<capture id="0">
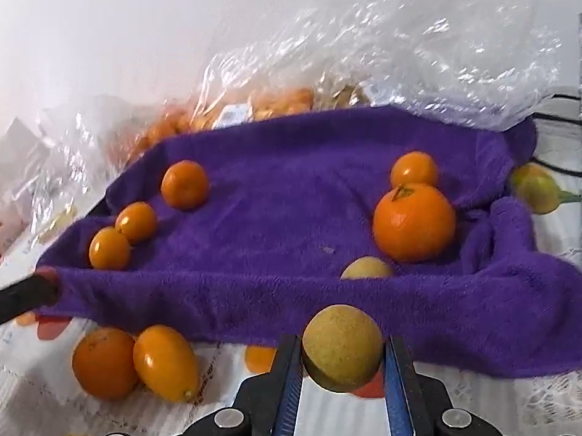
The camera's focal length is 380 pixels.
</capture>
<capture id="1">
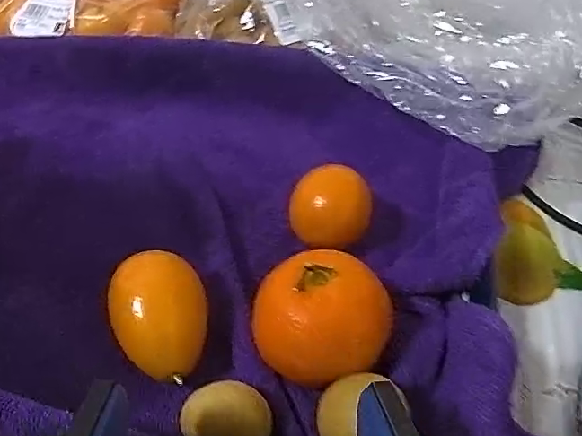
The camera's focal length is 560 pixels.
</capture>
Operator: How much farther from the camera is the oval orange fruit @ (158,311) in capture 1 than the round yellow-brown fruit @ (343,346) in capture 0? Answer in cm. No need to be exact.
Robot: 6 cm
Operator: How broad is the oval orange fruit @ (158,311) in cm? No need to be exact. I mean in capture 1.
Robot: 3 cm
